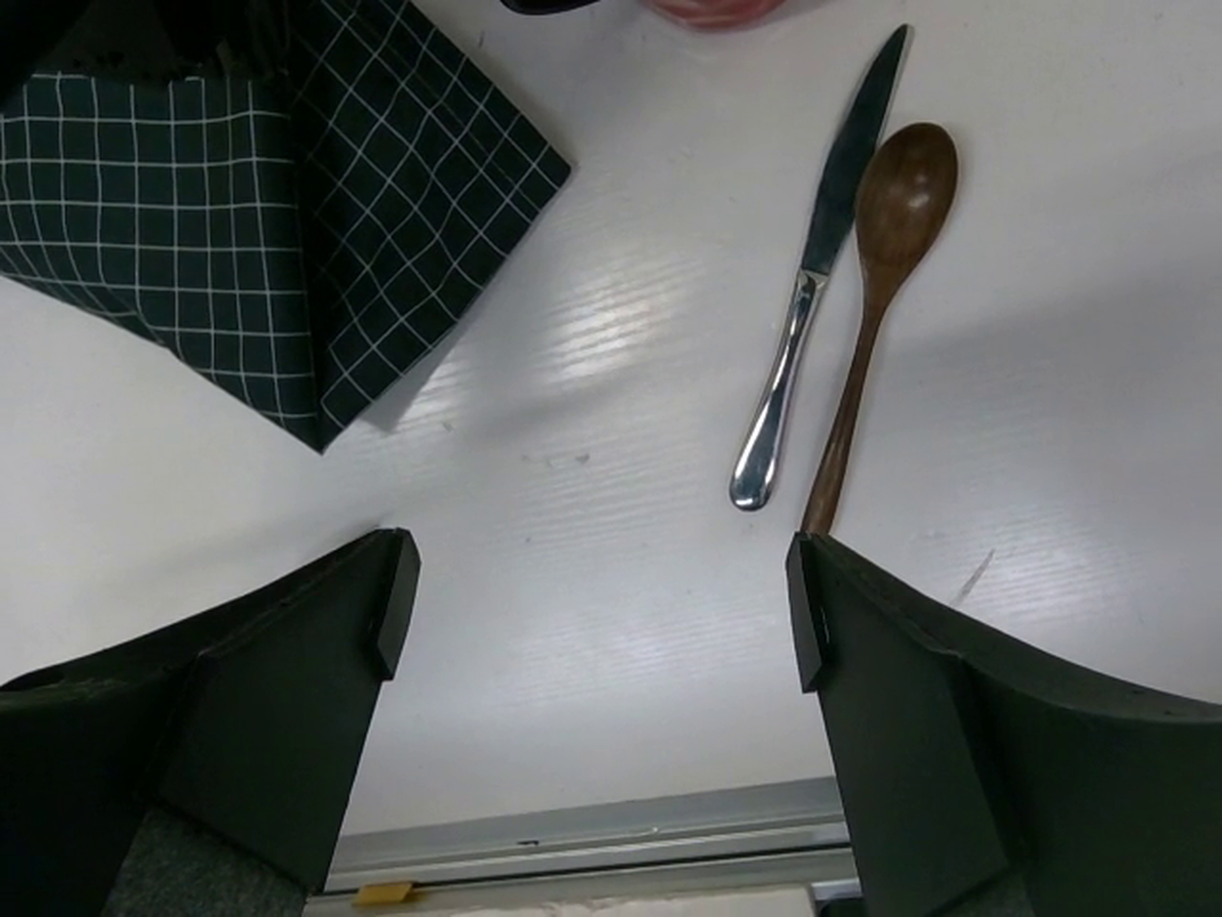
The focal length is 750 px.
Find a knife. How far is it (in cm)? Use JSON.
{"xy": [854, 144], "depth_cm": 27.5}
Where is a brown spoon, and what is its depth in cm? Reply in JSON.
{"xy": [909, 182], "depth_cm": 25.9}
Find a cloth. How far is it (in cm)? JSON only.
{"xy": [294, 230], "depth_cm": 30.3}
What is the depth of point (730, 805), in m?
0.344
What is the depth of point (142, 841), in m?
0.072
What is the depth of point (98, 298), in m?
0.332
